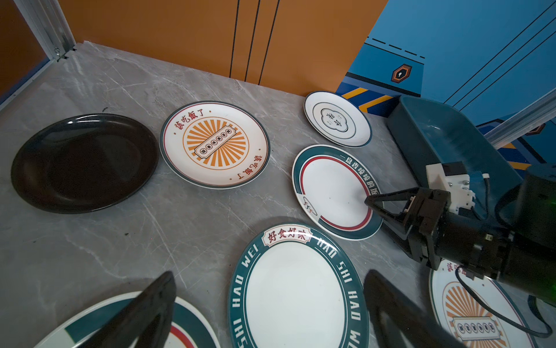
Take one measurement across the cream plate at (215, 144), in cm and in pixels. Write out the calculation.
Real size: about 17.6 cm
Edge pixels: (160, 132), (268, 157)
Size in pixels = sqrt((268 - 160)^2 + (157 - 132)^2) = 111 px
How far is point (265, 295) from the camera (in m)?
0.24
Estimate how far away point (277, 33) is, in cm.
41.1
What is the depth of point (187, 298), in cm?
21.9
